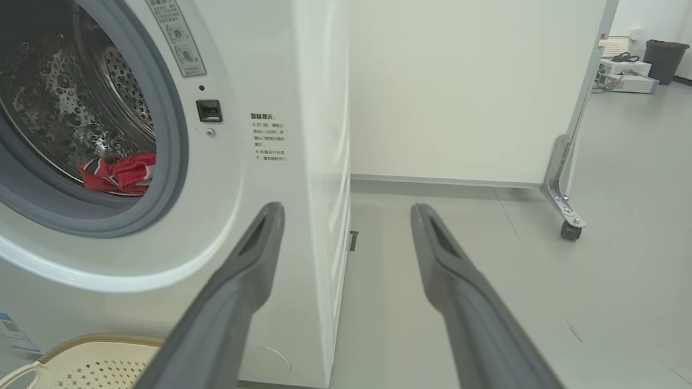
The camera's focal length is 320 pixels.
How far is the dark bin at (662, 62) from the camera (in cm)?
278.2
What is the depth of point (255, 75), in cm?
26.5
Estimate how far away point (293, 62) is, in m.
0.258
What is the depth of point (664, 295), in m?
0.698
